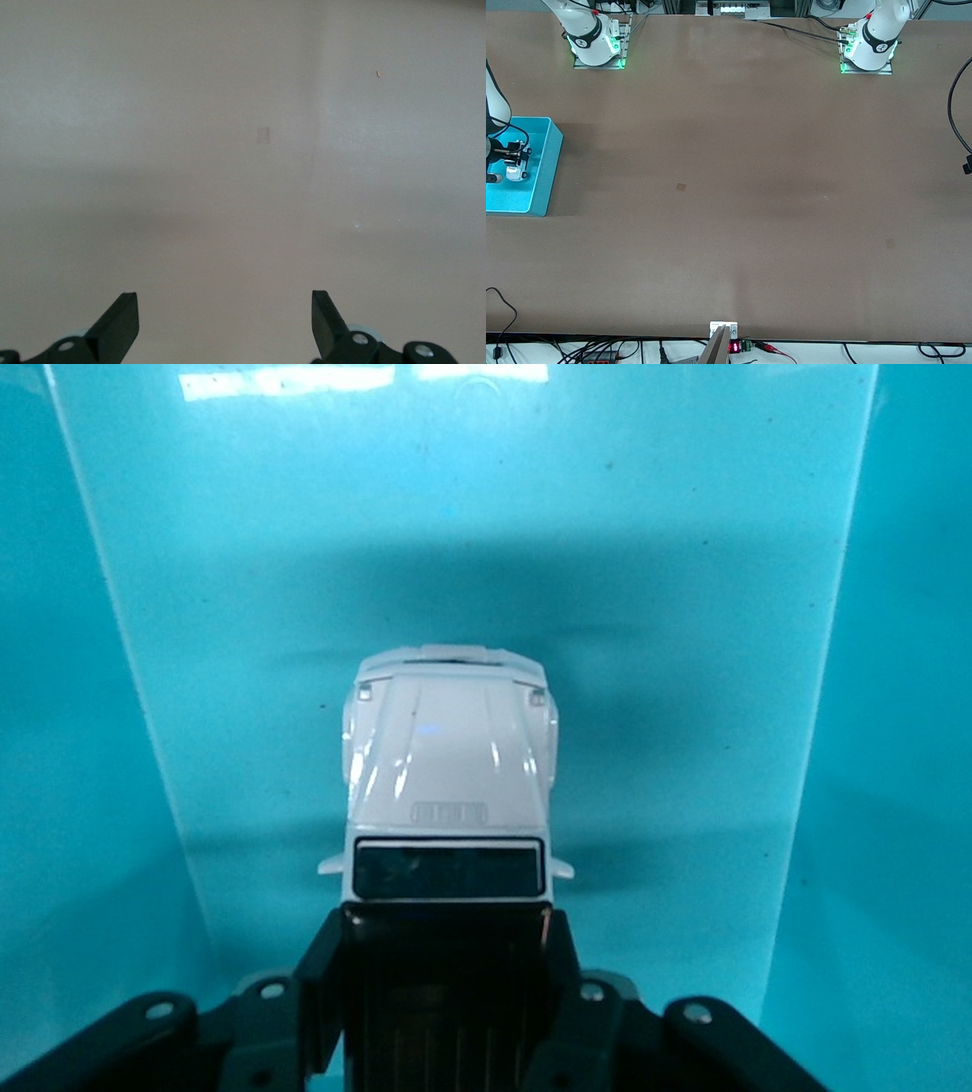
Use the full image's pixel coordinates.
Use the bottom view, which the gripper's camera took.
Relative to the camera, is the spot at (858, 798) farther off than the spot at (189, 1046)?
yes
What is the Euclidean distance between the white jeep toy located at (449, 781) and the spot at (827, 410)? A rough figure will do. Use a full sentence.
The distance separating the white jeep toy located at (449, 781) and the spot at (827, 410) is roughly 15 cm.
Is the white jeep toy located at (449, 781) less than 17 cm away from where the picture was taken?
yes
depth from camera for the spot at (641, 820)
A rough figure will do. Tell me briefly.
The spot at (641, 820) sits 21 cm from the camera.
Does the camera see the spot at (372, 1018) at a greater distance than the spot at (135, 963)?
no
What's the distance to the spot at (827, 410) from the camera position? A rough figure will do. Use a full sentence.
Seen from the camera, the spot at (827, 410) lies at a depth of 16 cm.
Camera-to-spot at (382, 616) range? A rough figure will do. Tell me briefly.
The depth at the spot at (382, 616) is 18 cm.
What is the Euclidean distance between the spot at (372, 1018) and the spot at (382, 616)? A rough figure will do. Use a full sentence.
The straight-line distance between the spot at (372, 1018) and the spot at (382, 616) is 11 cm.
